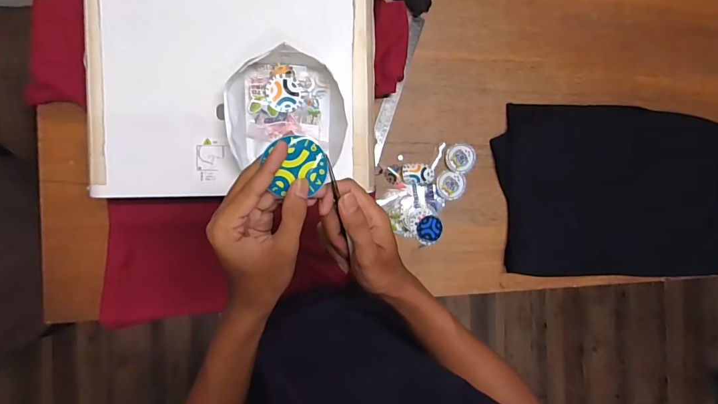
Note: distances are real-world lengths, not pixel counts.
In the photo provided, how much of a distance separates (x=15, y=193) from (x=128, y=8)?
677 millimetres

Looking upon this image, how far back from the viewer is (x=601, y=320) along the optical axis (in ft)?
5.546

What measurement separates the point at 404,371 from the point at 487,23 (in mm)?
702

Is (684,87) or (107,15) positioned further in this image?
(684,87)

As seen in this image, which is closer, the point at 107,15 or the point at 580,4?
the point at 107,15

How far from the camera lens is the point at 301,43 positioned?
1.927ft

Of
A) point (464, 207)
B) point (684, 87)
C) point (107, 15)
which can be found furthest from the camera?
point (684, 87)

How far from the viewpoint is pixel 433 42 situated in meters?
0.777

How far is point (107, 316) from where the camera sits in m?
0.687

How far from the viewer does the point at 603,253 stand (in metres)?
0.855

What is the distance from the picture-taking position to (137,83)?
0.557 m

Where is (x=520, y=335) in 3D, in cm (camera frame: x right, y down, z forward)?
(68.8, 56.9, 164.2)

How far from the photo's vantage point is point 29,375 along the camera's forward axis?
1374 mm

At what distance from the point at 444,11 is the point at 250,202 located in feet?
2.119

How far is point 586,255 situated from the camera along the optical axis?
85.6 centimetres

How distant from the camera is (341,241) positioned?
0.384m

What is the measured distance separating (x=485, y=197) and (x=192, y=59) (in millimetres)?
580

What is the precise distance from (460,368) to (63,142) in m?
0.755

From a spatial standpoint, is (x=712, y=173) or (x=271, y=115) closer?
(x=271, y=115)

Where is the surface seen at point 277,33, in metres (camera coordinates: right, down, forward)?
(-0.121, -0.251, 0.585)

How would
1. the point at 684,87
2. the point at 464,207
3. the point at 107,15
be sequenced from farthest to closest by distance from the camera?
1. the point at 684,87
2. the point at 464,207
3. the point at 107,15

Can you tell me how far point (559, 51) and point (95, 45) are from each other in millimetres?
830

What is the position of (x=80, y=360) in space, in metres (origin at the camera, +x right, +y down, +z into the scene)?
(-0.993, 0.565, 1.415)
